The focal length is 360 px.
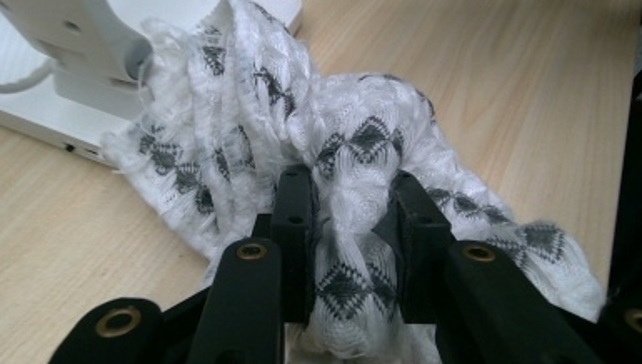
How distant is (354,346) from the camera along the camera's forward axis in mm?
73

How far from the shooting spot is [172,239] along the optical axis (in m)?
0.129

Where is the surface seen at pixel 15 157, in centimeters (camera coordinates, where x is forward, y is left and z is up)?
(14.1, 12.2, 1.0)

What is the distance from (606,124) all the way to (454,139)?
7.6 centimetres

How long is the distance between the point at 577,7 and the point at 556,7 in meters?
0.014

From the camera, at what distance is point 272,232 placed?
0.239ft

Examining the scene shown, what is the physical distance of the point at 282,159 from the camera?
9.4 cm

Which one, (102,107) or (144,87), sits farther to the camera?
(102,107)

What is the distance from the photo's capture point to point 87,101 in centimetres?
13.5

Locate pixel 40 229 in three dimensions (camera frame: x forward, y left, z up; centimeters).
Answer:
(12.7, 10.0, -1.7)

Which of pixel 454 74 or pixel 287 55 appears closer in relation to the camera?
pixel 287 55

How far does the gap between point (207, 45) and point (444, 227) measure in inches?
3.12

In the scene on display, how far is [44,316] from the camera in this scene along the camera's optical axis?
0.371ft

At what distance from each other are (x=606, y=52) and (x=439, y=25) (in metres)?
0.090

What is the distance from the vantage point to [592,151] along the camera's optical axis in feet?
0.528

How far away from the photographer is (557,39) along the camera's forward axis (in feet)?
0.655

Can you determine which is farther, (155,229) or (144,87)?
(155,229)
